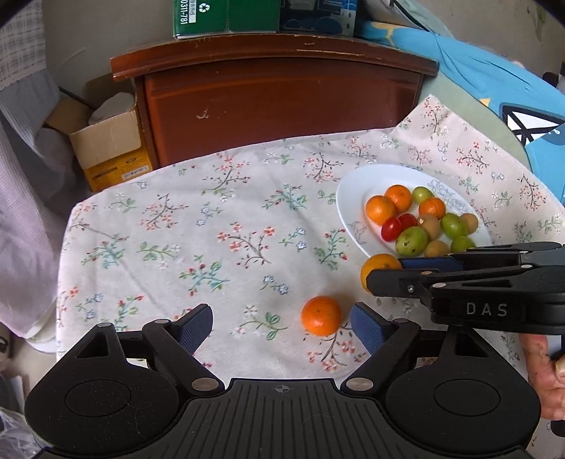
**If this image were mirrored top-to-bottom, would the small orange near column 320, row 316 then be to the right or left of the smaller tangerine near column 434, row 206?**
left

**Suppose I mirror this picture across its horizontal axis. Would the white plate near column 369, row 180 then appear on the right or left?**
right

**Reading the scene right to left like a line of text, which comes first, the small orange near column 320, row 316 or the smaller tangerine near column 434, row 206?**
the smaller tangerine

